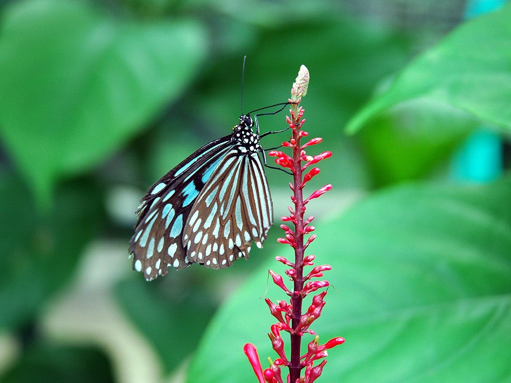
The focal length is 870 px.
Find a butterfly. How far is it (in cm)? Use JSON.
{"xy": [206, 207], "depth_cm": 24.7}
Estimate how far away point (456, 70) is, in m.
0.295
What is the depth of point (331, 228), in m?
0.342
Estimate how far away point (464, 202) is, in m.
0.358
